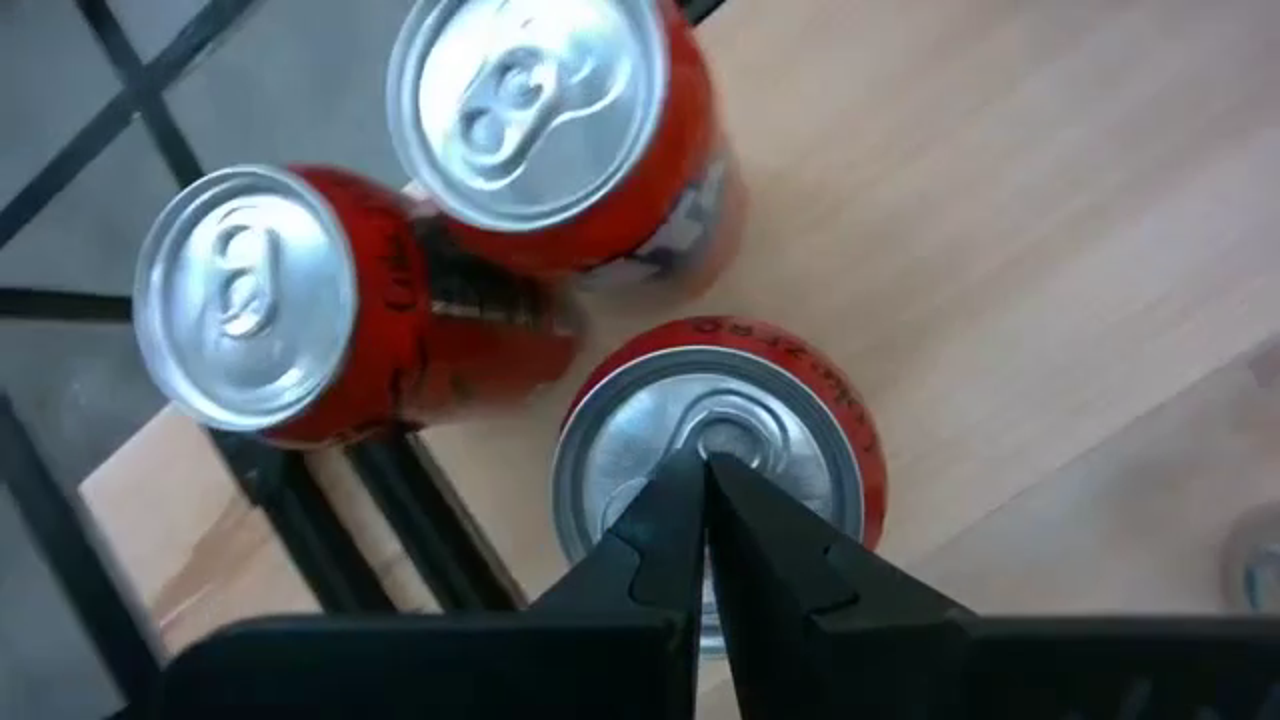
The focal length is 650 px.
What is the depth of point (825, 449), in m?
0.12
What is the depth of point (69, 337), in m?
1.40
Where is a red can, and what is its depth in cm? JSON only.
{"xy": [331, 329], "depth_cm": 12.5}
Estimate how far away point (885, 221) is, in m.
0.22
